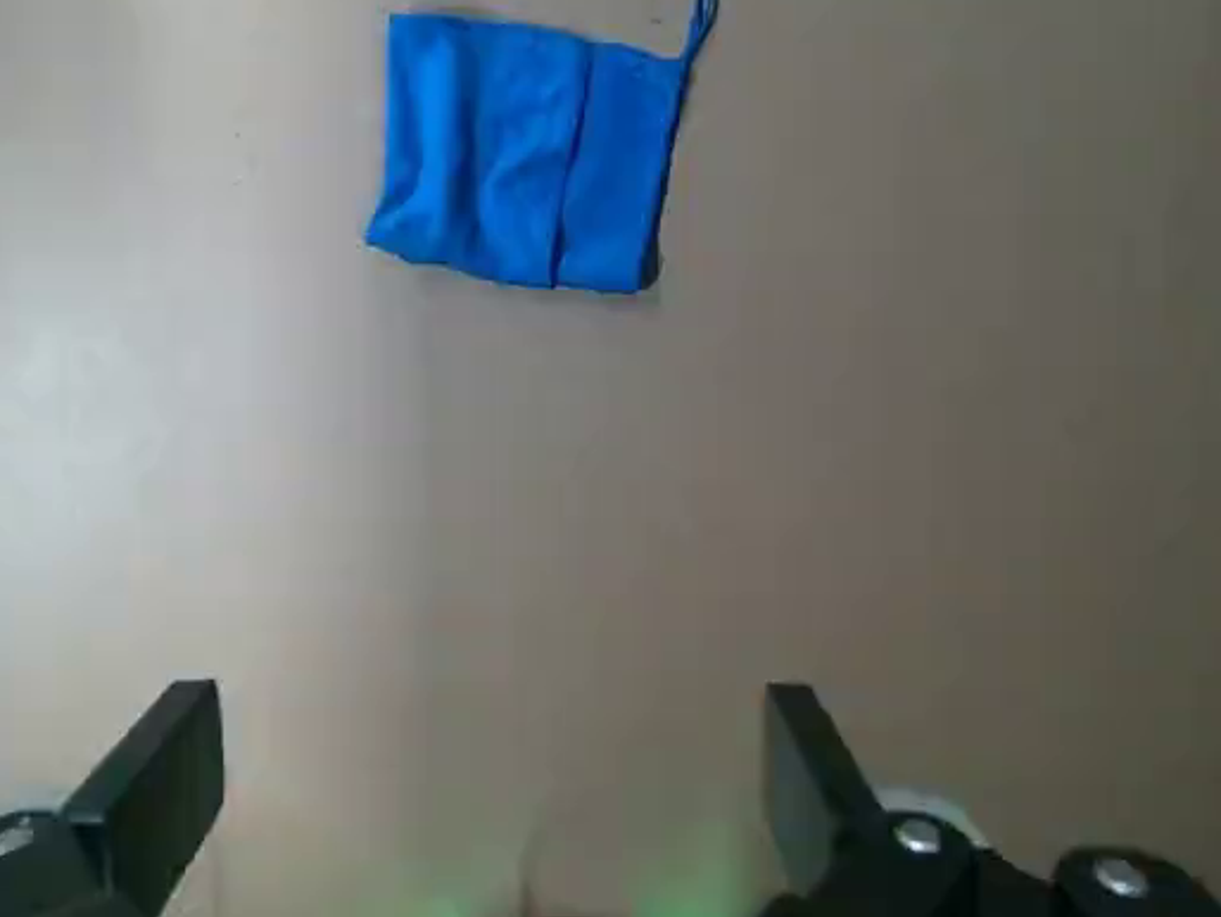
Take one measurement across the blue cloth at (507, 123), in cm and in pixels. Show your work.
True span ≈ 17.0 cm
Edges: (387, 110), (673, 142)
Apparent span = √((673 − 387)² + (142 − 110)²) = 288 px
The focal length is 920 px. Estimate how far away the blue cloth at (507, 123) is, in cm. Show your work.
Distance = focal length × true span / apparent span = 920 × 17.0 / 288 = 54.3 cm
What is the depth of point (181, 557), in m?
0.609
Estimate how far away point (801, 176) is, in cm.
55.3
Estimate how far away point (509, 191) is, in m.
0.552
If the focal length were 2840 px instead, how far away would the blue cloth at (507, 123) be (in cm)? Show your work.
Distance = focal length × true span / apparent span = 2840 × 17.0 / 288 = 167.6 cm
